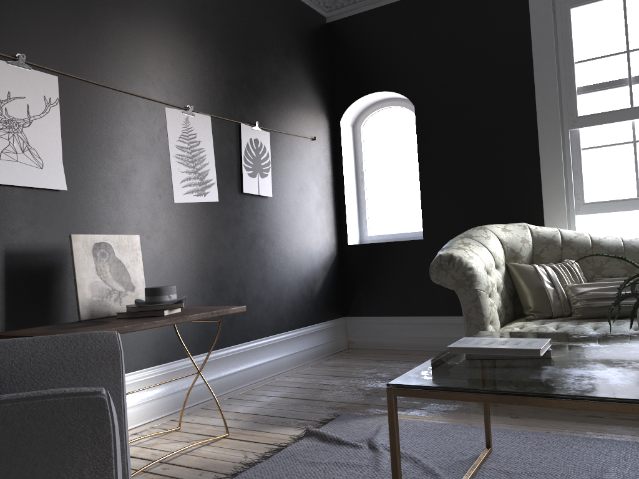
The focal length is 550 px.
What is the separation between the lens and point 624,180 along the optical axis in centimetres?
450

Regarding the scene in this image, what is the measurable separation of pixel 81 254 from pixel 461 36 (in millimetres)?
4017

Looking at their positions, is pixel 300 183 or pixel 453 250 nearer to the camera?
pixel 453 250

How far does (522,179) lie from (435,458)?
315cm

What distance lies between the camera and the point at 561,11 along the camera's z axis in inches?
183

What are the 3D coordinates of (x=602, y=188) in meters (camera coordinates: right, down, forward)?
(2.35, -0.52, 4.59)

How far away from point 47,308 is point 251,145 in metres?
2.20

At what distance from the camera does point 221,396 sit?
13.2 feet

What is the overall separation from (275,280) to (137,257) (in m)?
1.80

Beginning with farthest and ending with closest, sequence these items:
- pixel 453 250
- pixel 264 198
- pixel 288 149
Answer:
pixel 288 149, pixel 264 198, pixel 453 250

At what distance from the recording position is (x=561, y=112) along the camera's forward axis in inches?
184

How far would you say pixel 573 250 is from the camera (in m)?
4.09

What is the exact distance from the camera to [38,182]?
294 cm

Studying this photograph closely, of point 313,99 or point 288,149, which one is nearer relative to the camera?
point 288,149

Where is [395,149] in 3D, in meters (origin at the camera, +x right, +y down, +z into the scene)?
(0.81, -1.07, 5.90)

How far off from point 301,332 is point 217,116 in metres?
2.06

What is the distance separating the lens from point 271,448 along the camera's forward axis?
9.27ft

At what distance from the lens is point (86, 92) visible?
326 centimetres

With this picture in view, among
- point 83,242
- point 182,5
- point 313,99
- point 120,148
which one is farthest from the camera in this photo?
point 313,99

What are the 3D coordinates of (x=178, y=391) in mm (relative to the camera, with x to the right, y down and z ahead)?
(-942, 947, 3704)

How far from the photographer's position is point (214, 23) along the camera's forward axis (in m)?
4.31

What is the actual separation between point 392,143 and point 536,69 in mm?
1656

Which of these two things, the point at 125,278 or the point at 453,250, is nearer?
the point at 125,278
